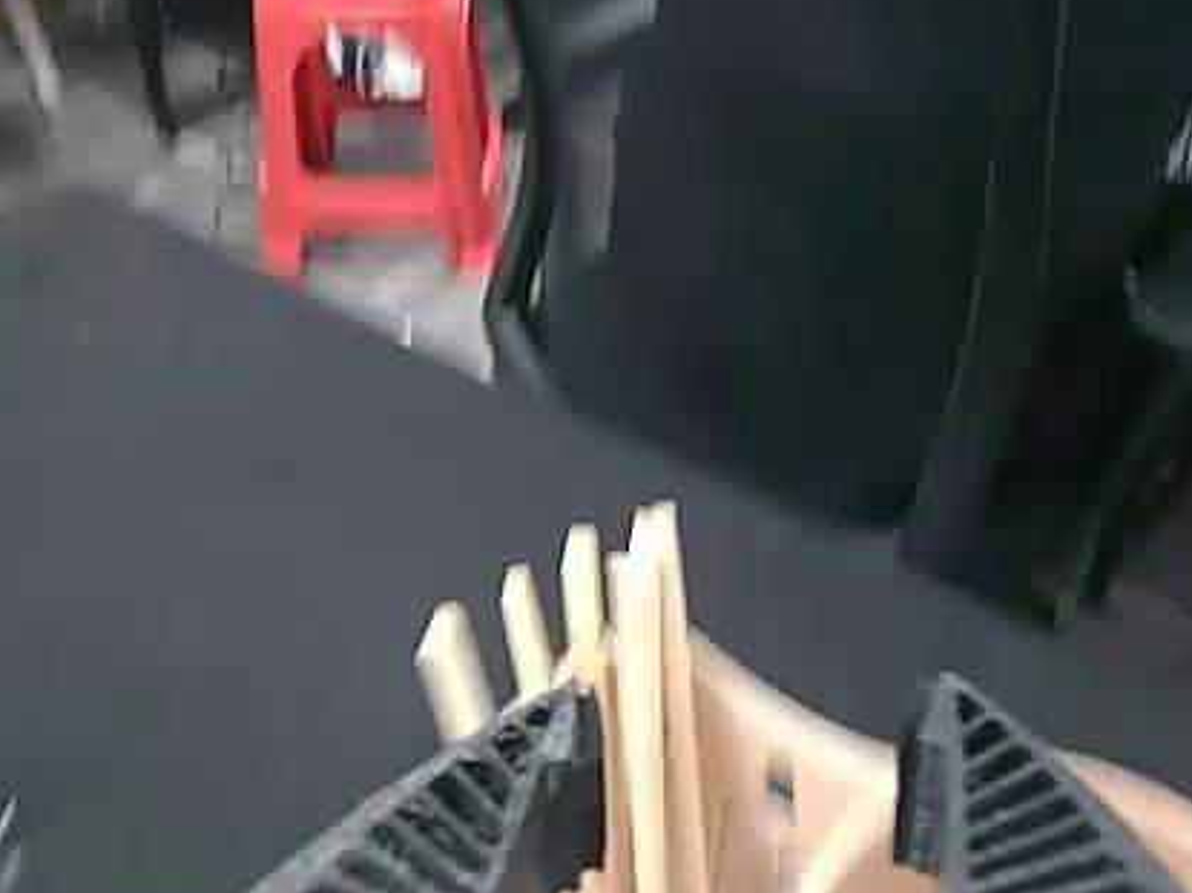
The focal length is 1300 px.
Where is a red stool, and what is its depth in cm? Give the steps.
Location: (417, 4)
Opposite edges: (263, 97), (487, 89)
Size in pixels = √((487 − 263)² + (97 − 89)²) = 224 px
Physical size ≈ 20.9 cm
Depth = focal length × physical size / size in pixels = 1300 × 20.9 / 224 = 121.3 cm
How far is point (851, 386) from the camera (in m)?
0.789
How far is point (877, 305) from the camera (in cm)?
74.0
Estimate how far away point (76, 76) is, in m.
1.539
